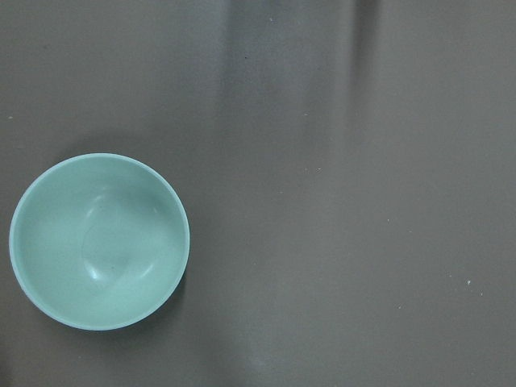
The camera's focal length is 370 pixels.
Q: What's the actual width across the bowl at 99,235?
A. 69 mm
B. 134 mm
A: B
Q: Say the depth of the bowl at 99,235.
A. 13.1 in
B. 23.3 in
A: A
